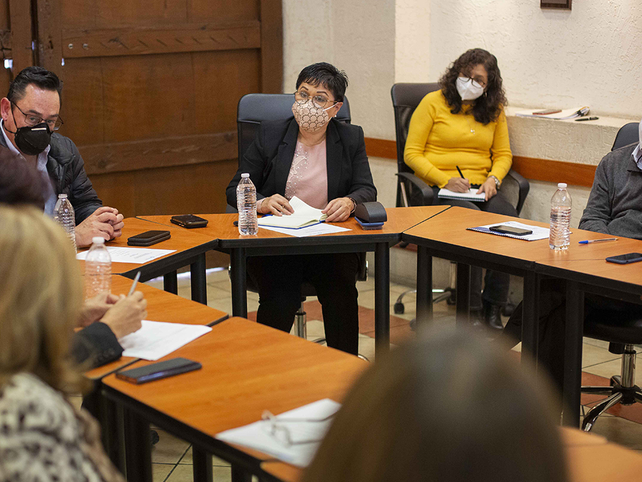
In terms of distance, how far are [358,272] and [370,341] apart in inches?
29.4

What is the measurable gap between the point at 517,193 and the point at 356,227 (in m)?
1.68

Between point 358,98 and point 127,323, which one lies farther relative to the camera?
point 358,98

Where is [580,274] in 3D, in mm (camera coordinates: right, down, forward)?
(764, 100, 2481)

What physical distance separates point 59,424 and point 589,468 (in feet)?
2.75

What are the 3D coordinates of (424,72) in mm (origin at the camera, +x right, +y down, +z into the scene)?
(625, -1020, 5053)

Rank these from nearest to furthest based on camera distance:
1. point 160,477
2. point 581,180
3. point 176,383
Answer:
point 176,383, point 160,477, point 581,180

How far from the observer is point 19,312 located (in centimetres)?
112

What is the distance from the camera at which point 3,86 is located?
4.23 meters

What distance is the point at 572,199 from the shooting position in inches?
163

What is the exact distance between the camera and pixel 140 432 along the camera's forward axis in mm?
2077

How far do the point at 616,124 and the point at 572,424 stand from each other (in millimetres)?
1889

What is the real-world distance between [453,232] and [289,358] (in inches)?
53.8

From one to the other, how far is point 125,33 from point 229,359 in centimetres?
319

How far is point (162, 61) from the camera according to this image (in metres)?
4.76

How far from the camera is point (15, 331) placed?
1.12m

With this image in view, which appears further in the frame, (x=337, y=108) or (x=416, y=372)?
(x=337, y=108)

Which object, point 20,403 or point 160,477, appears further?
point 160,477

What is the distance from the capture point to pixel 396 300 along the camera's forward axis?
4676 millimetres

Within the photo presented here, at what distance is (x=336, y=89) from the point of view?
3.34 meters

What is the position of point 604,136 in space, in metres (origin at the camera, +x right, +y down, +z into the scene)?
(1.36, -0.50, 4.04)

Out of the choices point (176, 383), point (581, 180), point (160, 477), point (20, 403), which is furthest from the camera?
point (581, 180)

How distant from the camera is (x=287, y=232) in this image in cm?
301
